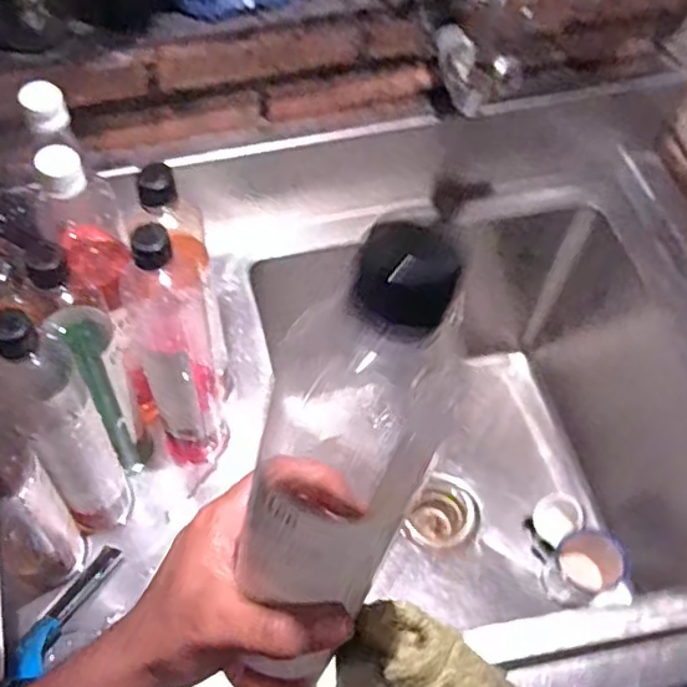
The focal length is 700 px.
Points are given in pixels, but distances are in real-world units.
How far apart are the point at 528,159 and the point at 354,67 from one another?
9.68 inches

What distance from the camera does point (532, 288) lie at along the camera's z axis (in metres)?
1.053

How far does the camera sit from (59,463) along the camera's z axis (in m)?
0.559

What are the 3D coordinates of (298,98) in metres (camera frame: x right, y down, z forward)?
(-0.062, -0.252, 0.859)

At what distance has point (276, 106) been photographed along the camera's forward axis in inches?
33.60

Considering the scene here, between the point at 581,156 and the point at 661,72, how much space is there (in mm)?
108

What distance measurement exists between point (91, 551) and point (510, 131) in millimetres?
682

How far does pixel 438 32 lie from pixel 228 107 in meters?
0.226

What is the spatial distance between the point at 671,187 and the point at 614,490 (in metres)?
0.393

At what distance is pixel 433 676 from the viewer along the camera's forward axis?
0.946 feet

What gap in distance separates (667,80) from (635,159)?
83 millimetres

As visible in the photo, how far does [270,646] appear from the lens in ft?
0.885

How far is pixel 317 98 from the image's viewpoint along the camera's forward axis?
0.864 meters

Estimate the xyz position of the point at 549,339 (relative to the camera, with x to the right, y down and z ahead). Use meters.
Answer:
(0.294, 0.016, 1.127)

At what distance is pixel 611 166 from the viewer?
0.975 m

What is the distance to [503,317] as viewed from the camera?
3.708ft

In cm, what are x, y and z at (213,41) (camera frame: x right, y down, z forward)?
(-13.7, -27.6, 75.5)

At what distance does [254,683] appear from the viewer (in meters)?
0.372
